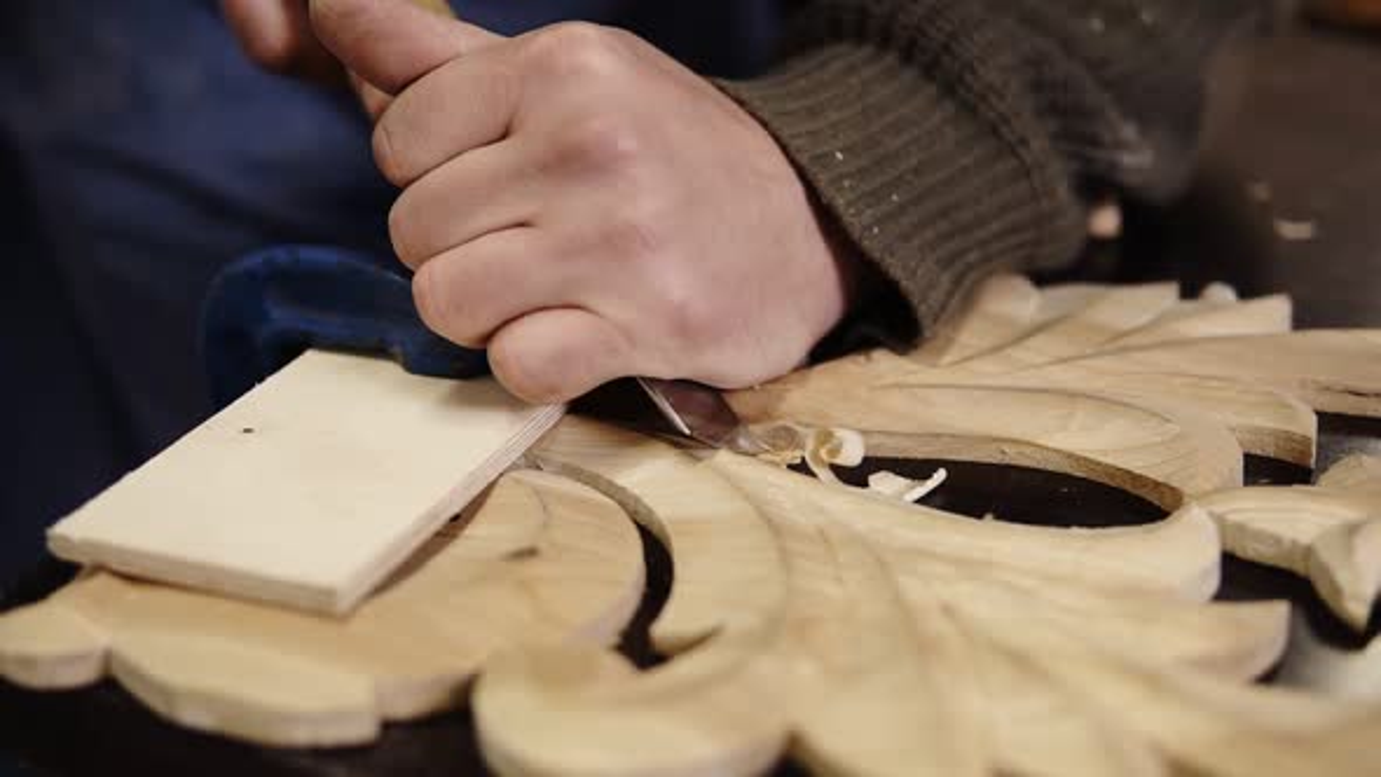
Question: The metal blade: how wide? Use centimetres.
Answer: 1.4 cm

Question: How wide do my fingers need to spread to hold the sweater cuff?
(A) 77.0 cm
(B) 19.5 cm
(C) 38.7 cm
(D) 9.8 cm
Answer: (D)

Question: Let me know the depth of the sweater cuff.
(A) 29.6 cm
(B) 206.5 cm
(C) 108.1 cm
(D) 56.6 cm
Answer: (D)

